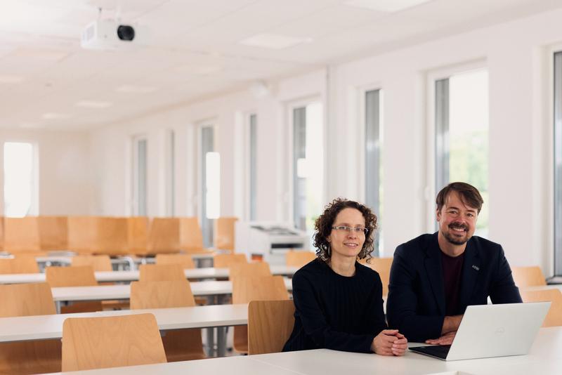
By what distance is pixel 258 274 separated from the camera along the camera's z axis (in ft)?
20.5

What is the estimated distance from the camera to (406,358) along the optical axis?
280 cm

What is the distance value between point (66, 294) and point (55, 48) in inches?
187

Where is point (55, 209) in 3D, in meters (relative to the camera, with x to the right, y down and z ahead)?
(-5.47, 0.54, 18.86)

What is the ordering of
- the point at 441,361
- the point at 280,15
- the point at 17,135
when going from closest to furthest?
the point at 441,361
the point at 280,15
the point at 17,135

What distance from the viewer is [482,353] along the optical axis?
9.04ft

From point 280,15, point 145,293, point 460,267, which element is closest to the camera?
point 460,267

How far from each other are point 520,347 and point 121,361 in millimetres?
1501

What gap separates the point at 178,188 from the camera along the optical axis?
559 inches

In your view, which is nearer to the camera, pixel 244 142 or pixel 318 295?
pixel 318 295

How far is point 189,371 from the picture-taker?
260 cm

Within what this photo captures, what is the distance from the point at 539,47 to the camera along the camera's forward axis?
24.0 feet

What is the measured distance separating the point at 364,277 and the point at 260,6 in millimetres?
4469

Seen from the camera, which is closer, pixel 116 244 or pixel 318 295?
pixel 318 295

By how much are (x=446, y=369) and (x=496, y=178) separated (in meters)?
5.43

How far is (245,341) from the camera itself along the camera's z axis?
507 centimetres

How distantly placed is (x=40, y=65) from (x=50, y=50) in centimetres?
103

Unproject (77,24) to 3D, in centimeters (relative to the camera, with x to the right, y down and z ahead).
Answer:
(-205, -165, 782)

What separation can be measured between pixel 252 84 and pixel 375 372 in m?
9.15

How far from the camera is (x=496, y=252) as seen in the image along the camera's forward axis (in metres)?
3.38

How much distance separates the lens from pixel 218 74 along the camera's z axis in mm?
10922

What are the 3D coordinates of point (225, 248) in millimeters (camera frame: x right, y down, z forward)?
(-801, 881, 11125)

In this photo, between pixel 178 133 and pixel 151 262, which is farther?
pixel 178 133
